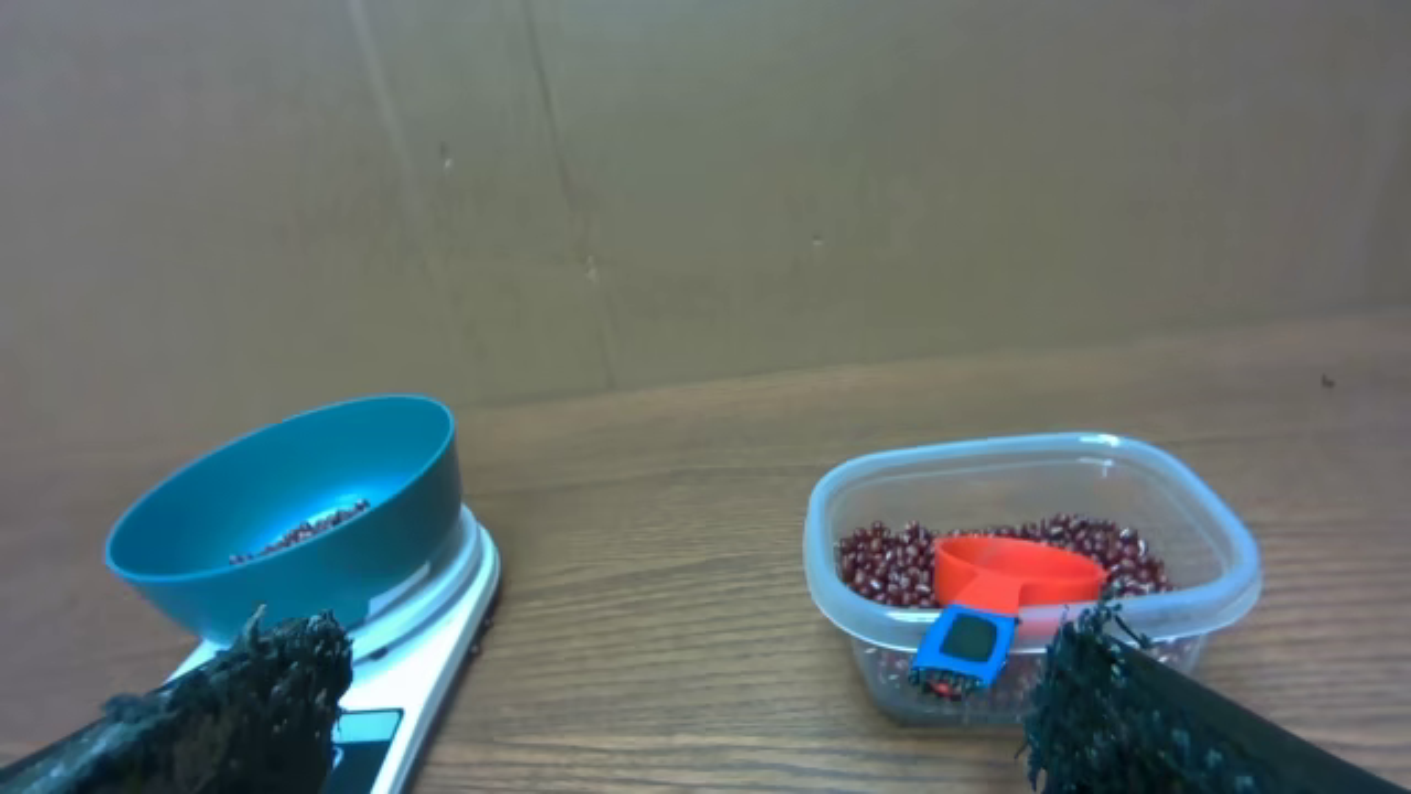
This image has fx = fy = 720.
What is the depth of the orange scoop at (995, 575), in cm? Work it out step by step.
True span ≈ 6.2 cm
Edges: (936, 570), (1101, 584)
Span in the image = √((1101 − 936)² + (584 − 570)²) = 166 px
Distance from the camera = focal length × true span ÷ span in the image = 720 × 6.2 ÷ 166 = 26.9 cm
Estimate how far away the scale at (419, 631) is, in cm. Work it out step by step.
True span ≈ 5.6 cm
Edges: (350, 627), (452, 679)
Span in the image = √((452 − 350)² + (679 − 627)²) = 114 px
Distance from the camera = focal length × true span ÷ span in the image = 720 × 5.6 ÷ 114 = 35.4 cm
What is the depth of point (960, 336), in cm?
59.5
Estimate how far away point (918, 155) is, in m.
0.539
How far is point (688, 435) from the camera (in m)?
0.556
